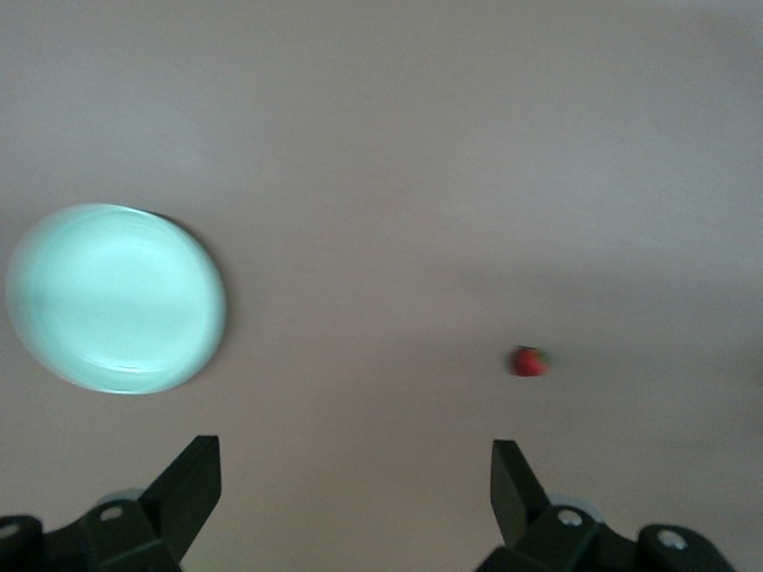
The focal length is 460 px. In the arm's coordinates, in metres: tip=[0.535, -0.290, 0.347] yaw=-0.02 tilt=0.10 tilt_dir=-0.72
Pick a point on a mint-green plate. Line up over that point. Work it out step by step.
Mint-green plate: pixel (116, 298)
Spot straight below the gripper: (350, 299)
Gap right in the picture ≈ -0.250 m
Gap up in the picture ≈ 0.010 m
Picture right, in the arm's axes = (cos(yaw), sin(yaw)) = (cos(-0.02), sin(-0.02)) = (1.000, -0.020)
Picture up, in the arm's axes = (-sin(yaw), cos(yaw)) = (0.020, 1.000)
Move = gap right × picture right + gap up × picture up = -0.250 × (1.000, -0.020) + 0.010 × (0.020, 1.000) = (-0.250, 0.015) m
Goal = tip + move = (0.535, -0.290) + (-0.250, 0.015) = (0.285, -0.275) m
Distance to move = √((-0.250)² + 0.015²) = 0.250 m
Lined up before moving (within 0.02 m)? 0.250 ≥ 0.02, so no
